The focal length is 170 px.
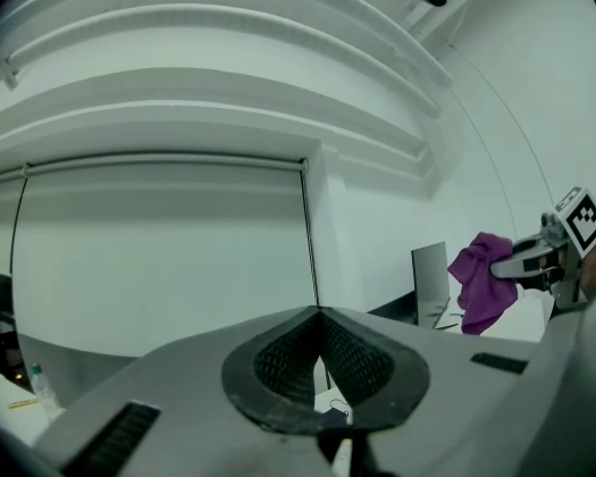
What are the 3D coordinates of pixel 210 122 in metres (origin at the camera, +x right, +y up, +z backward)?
(-0.369, 0.462, -0.575)

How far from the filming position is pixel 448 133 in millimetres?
906

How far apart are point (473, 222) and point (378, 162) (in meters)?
0.848

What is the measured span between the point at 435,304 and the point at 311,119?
109.1 cm

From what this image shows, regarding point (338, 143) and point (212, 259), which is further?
point (338, 143)

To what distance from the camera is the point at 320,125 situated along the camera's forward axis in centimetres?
80.4

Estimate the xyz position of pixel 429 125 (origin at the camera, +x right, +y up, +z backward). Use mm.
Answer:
(1124, 973, -1029)

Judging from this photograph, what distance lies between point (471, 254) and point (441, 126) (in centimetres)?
150.5

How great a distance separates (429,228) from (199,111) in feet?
4.973

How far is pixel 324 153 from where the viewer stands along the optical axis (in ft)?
2.459

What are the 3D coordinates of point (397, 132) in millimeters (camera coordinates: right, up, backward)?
(704, 760, -957)

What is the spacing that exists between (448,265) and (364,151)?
1066 mm

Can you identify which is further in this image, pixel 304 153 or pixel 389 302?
pixel 304 153

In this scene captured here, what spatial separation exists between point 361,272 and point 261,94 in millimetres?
963

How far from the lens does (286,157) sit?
2.877 feet

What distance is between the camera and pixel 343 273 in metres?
0.658

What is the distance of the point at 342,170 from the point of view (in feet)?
2.608

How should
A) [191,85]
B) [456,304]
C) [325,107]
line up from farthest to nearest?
[456,304] → [325,107] → [191,85]

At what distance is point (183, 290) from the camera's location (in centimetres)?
64.1

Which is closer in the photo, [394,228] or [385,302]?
[385,302]

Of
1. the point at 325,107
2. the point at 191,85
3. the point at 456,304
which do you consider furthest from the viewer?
the point at 456,304

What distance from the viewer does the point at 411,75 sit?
106.0 cm

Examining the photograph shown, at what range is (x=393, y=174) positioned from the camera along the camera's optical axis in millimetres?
964
